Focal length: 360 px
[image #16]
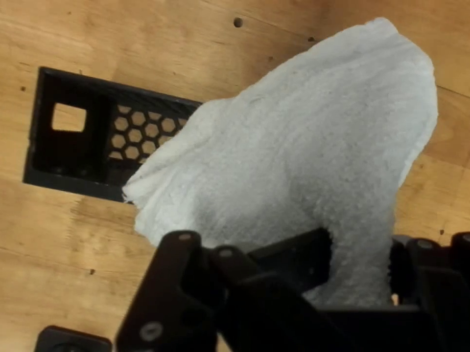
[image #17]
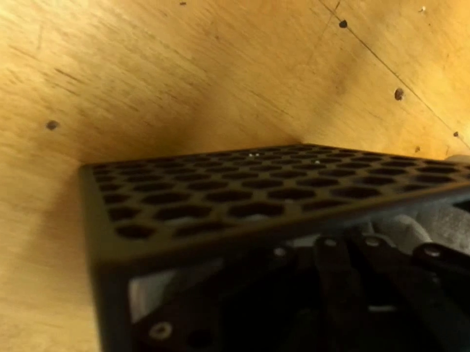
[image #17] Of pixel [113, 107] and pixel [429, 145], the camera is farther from pixel [429, 145].
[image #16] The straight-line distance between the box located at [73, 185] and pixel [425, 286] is 0.22 m.
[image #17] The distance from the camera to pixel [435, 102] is 0.27 m.
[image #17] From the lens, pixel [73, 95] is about 0.17 m away.
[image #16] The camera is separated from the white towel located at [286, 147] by 0.15 m.
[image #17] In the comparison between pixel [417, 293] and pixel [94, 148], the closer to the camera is pixel [417, 293].
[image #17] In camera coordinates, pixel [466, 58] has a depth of 0.28 m.
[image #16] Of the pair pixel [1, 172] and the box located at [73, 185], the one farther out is pixel [1, 172].
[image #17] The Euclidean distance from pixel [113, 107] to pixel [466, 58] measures 0.27 m.
